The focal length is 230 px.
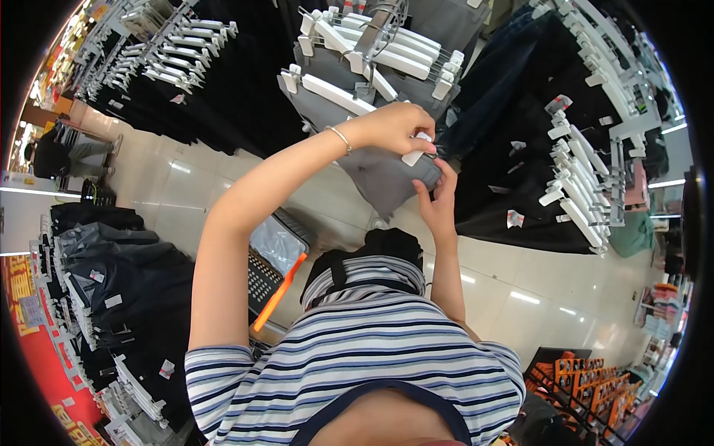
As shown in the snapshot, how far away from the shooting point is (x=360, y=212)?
157.0cm

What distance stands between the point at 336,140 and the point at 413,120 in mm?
102

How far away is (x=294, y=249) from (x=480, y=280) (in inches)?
50.66

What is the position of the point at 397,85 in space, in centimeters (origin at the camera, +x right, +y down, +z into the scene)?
(9.3, -28.2, 40.0)

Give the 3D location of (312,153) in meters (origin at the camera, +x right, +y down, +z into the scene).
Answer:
(-0.045, -0.082, 0.257)

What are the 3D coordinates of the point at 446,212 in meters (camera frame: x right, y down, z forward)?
(0.155, -0.018, 0.352)

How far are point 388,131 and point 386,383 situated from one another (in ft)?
0.919

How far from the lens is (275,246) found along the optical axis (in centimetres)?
128.1

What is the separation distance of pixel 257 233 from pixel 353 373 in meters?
1.230

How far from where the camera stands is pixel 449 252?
1.242ft

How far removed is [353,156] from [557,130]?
0.459 m

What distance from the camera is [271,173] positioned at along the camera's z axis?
246 millimetres

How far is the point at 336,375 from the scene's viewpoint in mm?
184

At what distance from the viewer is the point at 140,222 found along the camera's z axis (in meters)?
1.692

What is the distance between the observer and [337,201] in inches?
62.60

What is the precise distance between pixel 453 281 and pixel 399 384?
0.901ft

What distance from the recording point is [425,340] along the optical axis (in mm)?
220

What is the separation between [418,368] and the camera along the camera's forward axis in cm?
19.2
